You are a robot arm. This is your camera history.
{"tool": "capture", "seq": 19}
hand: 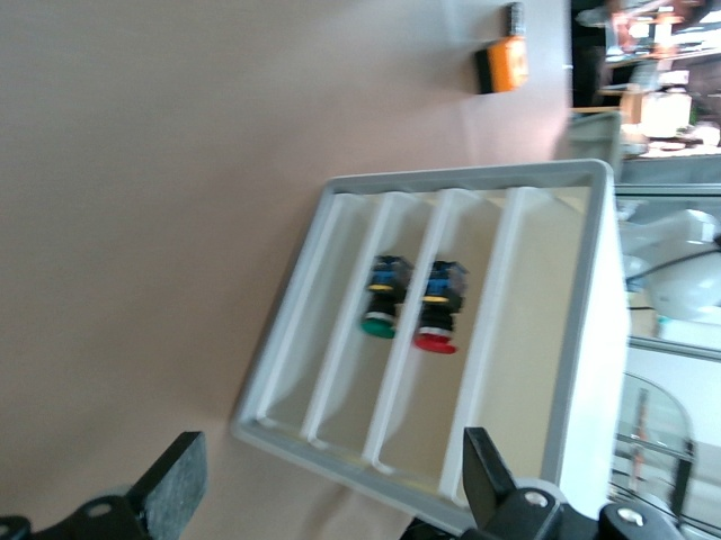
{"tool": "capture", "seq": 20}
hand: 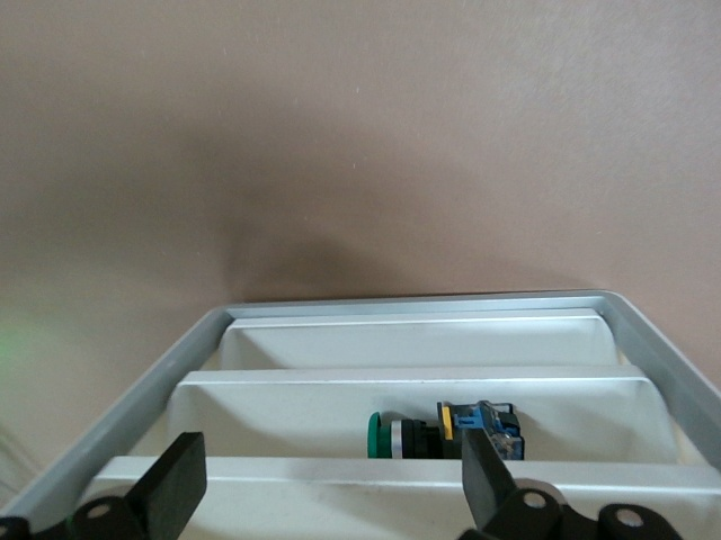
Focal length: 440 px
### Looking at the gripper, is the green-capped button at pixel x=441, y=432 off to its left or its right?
Right

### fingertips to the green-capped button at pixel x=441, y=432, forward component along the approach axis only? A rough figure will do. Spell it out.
Five centimetres

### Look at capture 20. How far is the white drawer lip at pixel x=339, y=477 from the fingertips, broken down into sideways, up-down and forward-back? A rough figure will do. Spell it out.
Right by zero centimetres, down by two centimetres, forward by one centimetre

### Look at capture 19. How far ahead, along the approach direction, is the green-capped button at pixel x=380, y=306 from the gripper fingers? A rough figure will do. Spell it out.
Twenty-five centimetres

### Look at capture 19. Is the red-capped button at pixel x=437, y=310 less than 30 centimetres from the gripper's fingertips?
Yes

